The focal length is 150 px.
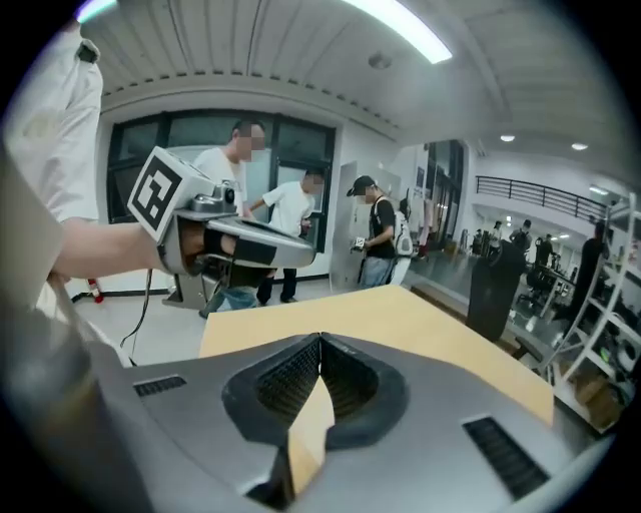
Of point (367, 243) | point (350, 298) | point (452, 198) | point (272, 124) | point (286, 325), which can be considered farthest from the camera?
point (452, 198)

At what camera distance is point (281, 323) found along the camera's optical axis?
1.832ft

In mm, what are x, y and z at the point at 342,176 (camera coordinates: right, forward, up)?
(311, 2001, 1158)

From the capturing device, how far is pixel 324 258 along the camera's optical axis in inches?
103.64

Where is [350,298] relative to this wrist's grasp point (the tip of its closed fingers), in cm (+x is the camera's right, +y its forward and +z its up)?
(16.1, 65.2, -15.6)

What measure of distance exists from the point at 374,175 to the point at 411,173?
157.9 cm

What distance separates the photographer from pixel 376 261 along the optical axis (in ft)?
4.346

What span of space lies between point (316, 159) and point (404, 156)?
1.778 metres

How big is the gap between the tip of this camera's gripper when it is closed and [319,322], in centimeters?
52.4

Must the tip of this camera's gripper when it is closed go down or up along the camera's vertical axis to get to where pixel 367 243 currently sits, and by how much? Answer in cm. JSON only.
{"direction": "up", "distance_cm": 17.5}

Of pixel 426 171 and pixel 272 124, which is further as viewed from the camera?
pixel 426 171

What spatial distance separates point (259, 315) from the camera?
582 millimetres

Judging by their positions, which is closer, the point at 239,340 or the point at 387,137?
the point at 239,340

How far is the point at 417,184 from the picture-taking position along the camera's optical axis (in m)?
2.796

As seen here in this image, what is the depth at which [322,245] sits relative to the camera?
266.7 centimetres

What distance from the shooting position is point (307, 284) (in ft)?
8.300

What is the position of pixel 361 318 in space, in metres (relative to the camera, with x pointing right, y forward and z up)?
(0.178, 0.623, -0.264)

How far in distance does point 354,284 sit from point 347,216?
3.450 feet

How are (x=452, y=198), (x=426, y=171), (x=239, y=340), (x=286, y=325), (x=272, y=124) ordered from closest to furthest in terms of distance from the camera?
1. (x=239, y=340)
2. (x=286, y=325)
3. (x=272, y=124)
4. (x=426, y=171)
5. (x=452, y=198)

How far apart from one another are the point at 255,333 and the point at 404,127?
339.8 centimetres

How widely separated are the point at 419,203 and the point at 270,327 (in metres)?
3.247

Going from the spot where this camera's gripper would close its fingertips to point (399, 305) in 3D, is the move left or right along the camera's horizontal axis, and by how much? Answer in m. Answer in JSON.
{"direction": "right", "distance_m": 0.422}

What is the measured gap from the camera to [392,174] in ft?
6.317

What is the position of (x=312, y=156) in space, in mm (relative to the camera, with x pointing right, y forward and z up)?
(-118, 2191, 1641)

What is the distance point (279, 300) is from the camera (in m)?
2.043

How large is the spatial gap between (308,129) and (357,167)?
3.883 feet

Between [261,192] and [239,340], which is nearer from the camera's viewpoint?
[239,340]
